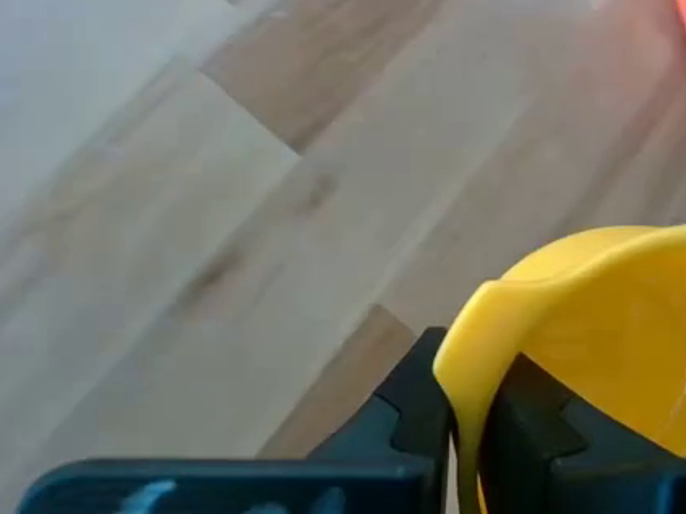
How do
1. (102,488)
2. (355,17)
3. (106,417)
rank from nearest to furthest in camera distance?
(102,488) < (106,417) < (355,17)

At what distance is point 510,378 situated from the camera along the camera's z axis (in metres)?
0.078

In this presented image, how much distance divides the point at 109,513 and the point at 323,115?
138 mm

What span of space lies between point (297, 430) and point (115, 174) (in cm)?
8.6

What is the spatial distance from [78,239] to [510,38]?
0.148 meters

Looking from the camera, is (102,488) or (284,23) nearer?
(102,488)

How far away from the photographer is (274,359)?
0.152m

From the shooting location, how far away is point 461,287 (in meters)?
0.164

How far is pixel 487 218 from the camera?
16.8 cm

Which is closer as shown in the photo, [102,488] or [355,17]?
[102,488]

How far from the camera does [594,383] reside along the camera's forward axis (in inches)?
4.25

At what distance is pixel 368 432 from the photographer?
0.064 meters

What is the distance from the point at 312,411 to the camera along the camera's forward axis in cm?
15.2

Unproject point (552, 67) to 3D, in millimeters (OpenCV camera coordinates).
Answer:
(74, -68, 179)

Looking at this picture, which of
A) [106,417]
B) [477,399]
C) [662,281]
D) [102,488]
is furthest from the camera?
[106,417]

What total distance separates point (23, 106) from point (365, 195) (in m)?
0.092

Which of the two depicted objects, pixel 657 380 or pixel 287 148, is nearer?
pixel 657 380

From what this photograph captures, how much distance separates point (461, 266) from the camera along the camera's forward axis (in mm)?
165

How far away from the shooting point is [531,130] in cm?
17.5

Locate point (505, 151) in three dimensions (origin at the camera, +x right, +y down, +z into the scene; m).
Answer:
(0.055, -0.036, 0.172)

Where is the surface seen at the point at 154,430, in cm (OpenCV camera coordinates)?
(-4.9, 4.6, 14.5)
